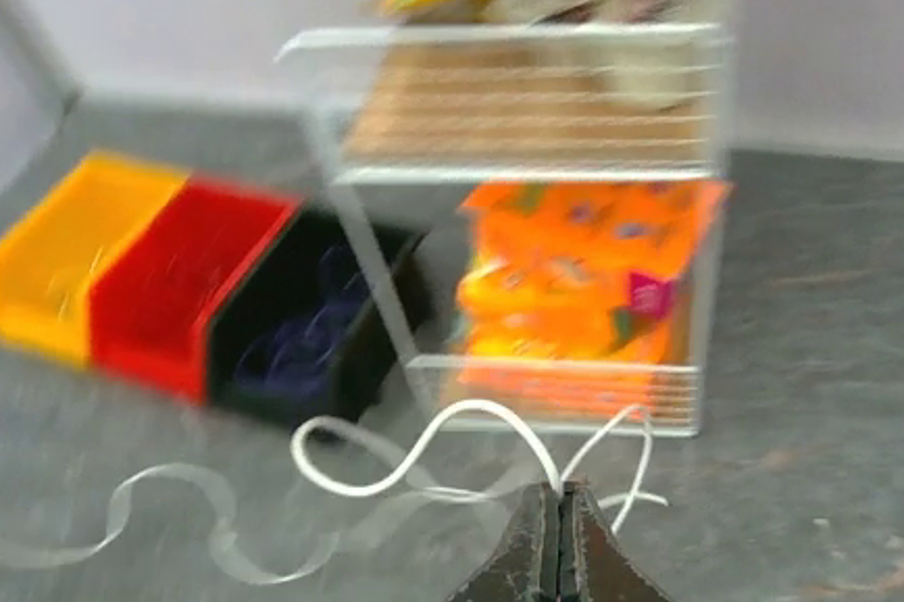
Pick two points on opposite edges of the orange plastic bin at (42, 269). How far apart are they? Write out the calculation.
Real size ≈ 18.8 cm
Opposite edges: (17, 345), (119, 157)
Apparent size = √((119 - 17)² + (345 - 157)²) = 214 px
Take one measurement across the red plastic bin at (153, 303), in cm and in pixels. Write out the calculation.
Real size ≈ 18.1 cm
Opposite edges: (131, 379), (226, 184)
Apparent size = √((226 - 131)² + (379 - 184)²) = 217 px
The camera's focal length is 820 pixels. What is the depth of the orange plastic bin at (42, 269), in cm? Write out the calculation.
Distance = focal length × real size / apparent size = 820 × 18.8 / 214 = 72.0 cm
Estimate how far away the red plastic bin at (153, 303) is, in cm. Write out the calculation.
Distance = focal length × real size / apparent size = 820 × 18.1 / 217 = 68.4 cm
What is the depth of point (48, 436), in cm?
65.9
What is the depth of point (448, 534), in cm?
57.0
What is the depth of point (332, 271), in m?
0.693
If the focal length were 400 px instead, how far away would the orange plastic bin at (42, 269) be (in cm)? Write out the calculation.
Distance = focal length × real size / apparent size = 400 × 18.8 / 214 = 35.1 cm
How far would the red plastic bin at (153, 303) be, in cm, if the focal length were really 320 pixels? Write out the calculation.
Distance = focal length × real size / apparent size = 320 × 18.1 / 217 = 26.7 cm
